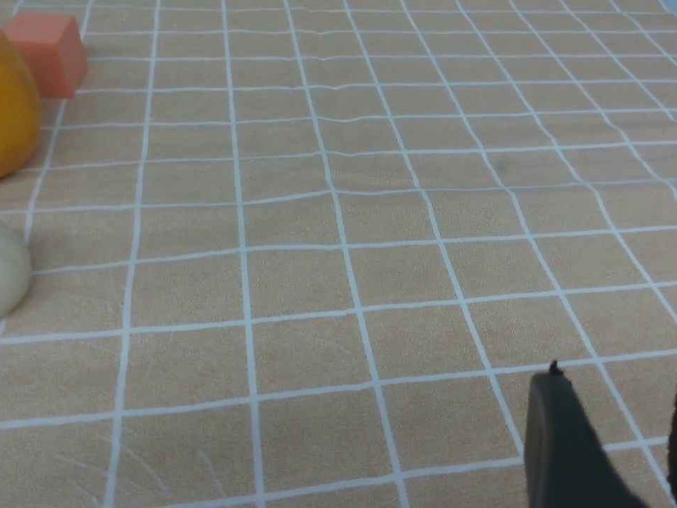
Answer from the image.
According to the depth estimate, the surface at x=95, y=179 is 34.0 centimetres from the camera.
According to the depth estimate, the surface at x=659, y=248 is 32.2 centimetres from the camera.
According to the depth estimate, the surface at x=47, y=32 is 38.0 centimetres from the camera.
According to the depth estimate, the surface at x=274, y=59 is 44.8 centimetres from the camera.
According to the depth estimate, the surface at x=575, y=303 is 29.2 centimetres from the camera.
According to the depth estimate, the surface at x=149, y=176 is 34.4 centimetres from the camera.
